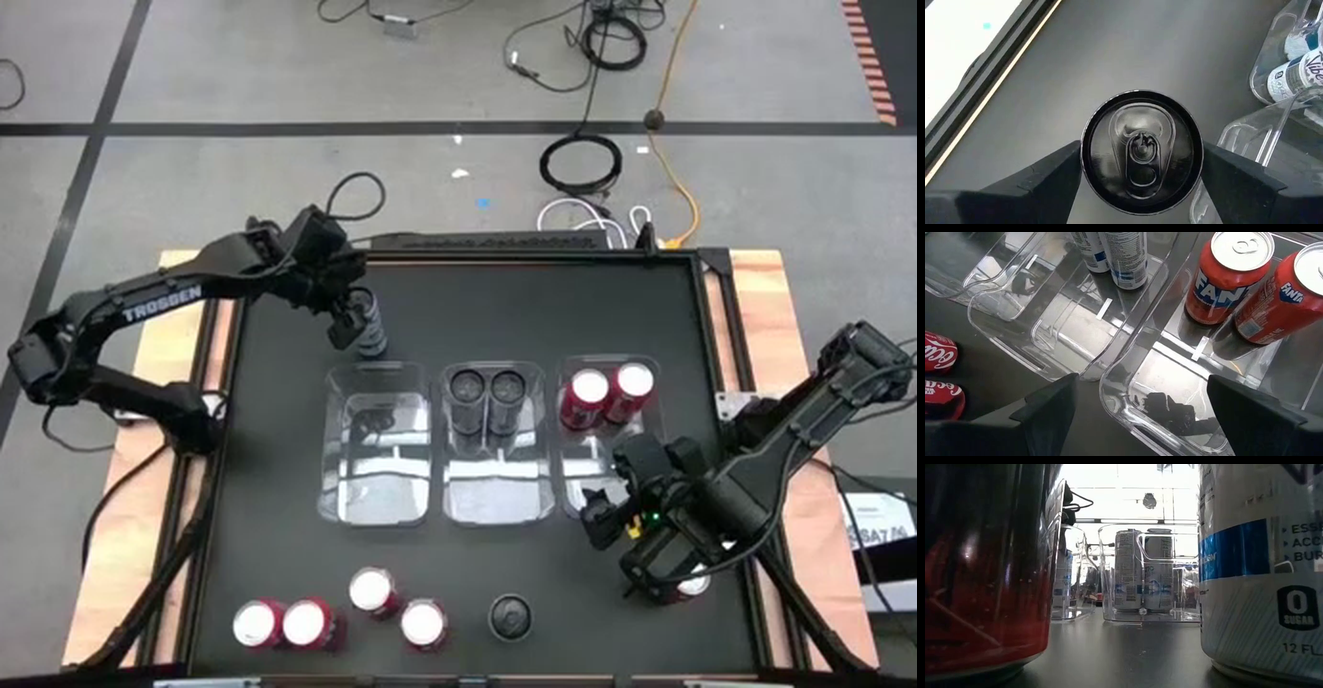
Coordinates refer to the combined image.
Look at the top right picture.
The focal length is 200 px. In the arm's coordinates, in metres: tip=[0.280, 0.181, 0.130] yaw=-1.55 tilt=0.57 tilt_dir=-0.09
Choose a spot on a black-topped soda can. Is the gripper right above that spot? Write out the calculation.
Black-topped soda can: at (1141, 148)
Going straight down, the gripper lands at: (1144, 149)
Error right in the picture ≈ -0.004 m
Error up in the picture ≈ 0.000 m
Picture right, in the arm's axes = (cos(yaw), sin(yaw)) = (cos(-1.55), sin(-1.55)) = (0.021, -1.000)
Picture up, in the arm's axes = (-sin(yaw), cos(yaw)) = (1.000, 0.021)
Move = error right × picture right + error up × picture up = -0.004 × (0.021, -1.000) + 0.000 × (1.000, 0.021) = (0.000, 0.004) m
New position = tip + move = (0.280, 0.181) + (0.000, 0.004) = (0.280, 0.185) m
Distance to move = √(0.000² + 0.004²) = 0.004 m
Lined up (within 0.02 m)? 0.004 < 0.02, so yes
